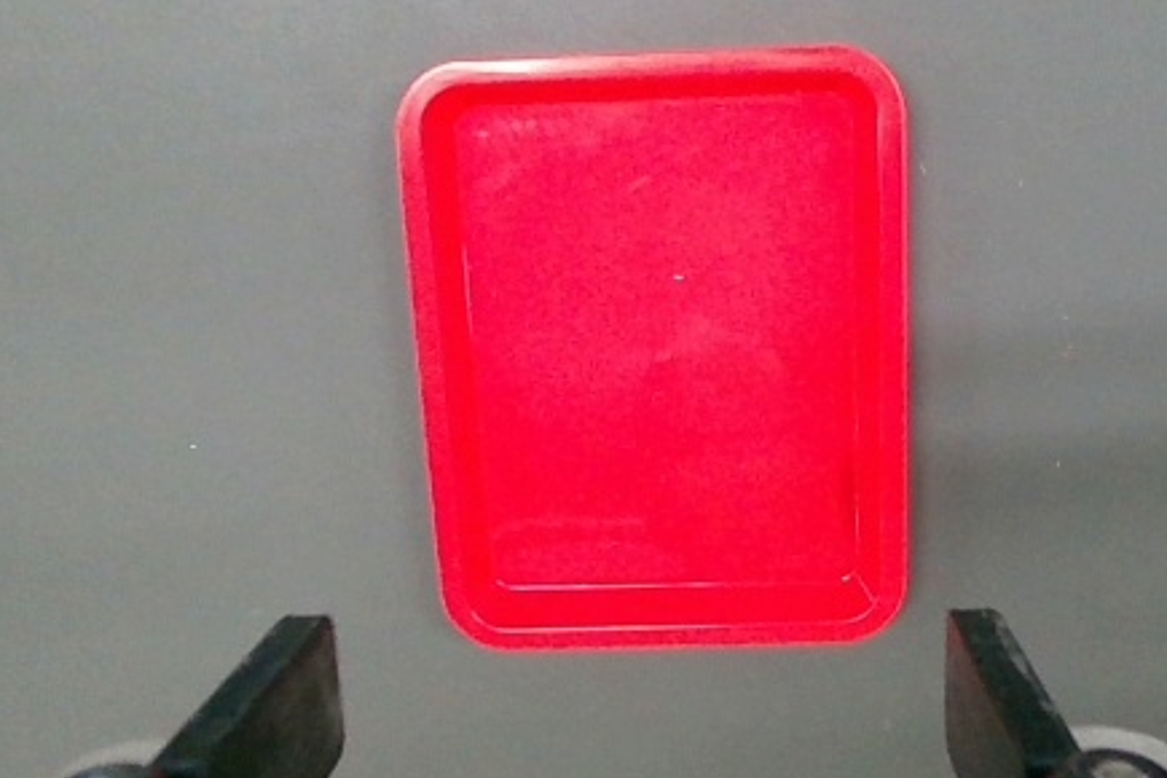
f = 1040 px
(1) I want to know how far the red tray is from the camera. A rough figure will do. Say it as you would aloud.
Solution: fifty-eight centimetres
(2) I'd like to know the width of the red tray. A rough figure will do. Say it as you would aloud.
Solution: twenty-seven centimetres
